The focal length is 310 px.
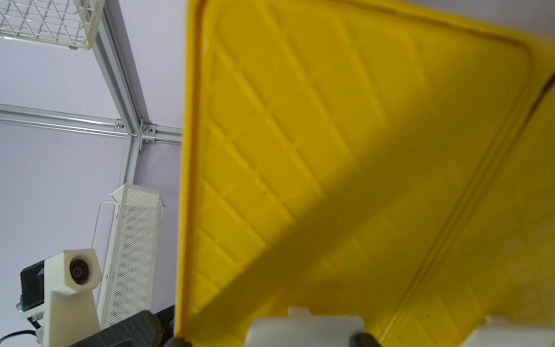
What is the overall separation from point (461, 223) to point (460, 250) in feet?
0.033

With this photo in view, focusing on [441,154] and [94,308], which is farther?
[94,308]

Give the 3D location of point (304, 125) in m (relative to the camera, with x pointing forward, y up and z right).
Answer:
(0.064, 0.009, 0.005)

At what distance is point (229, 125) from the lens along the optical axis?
62 millimetres

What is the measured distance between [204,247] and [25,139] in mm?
783

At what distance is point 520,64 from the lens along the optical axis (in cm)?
6.1

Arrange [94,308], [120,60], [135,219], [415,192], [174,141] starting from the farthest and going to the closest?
[174,141], [135,219], [120,60], [94,308], [415,192]

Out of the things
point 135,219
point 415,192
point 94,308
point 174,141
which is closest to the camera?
point 415,192

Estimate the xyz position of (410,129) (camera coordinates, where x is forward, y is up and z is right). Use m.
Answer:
(0.066, 0.009, 0.028)

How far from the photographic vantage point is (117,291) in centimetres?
49.4

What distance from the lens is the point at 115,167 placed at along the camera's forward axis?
0.681m

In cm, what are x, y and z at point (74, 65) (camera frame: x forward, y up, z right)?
(51.8, 17.4, -35.0)

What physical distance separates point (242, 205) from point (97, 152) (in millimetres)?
725

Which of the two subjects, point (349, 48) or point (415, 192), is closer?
point (349, 48)

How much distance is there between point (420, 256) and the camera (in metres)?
0.090

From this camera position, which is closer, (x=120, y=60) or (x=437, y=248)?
(x=437, y=248)

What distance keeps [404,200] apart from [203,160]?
5.0cm

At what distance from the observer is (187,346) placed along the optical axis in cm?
9.1

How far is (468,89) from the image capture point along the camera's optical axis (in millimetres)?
62

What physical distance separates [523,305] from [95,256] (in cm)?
27.9

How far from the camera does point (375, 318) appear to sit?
3.99 inches

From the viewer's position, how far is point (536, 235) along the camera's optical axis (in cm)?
9.1

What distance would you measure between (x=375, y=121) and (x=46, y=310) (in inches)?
10.20
